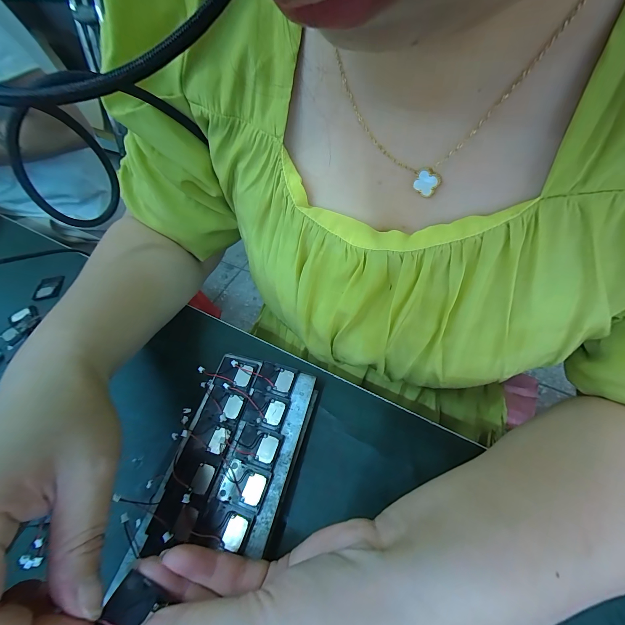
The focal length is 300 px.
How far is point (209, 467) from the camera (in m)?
0.203
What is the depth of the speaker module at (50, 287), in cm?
34.2
